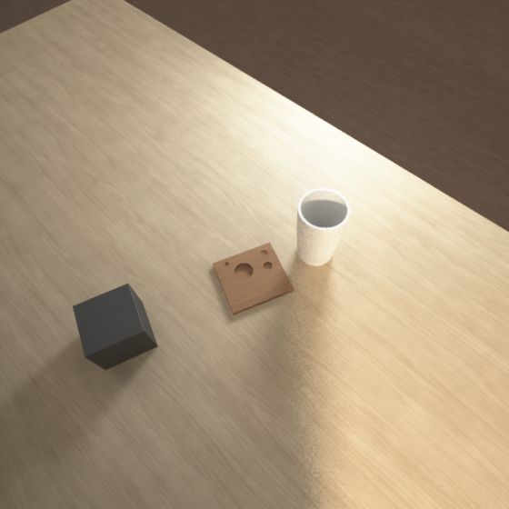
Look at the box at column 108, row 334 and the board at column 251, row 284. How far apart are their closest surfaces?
15.4cm
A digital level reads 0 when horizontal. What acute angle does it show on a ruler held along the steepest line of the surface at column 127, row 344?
89°
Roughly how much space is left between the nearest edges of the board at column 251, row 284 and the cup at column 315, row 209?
4.5cm
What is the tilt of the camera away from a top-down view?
30°
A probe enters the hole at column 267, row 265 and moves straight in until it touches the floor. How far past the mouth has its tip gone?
0.7cm
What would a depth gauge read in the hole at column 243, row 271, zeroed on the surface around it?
1.0cm
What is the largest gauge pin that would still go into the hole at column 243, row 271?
3.9cm
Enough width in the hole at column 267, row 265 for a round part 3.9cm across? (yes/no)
no
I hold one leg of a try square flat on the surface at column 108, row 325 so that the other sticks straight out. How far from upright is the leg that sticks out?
0°
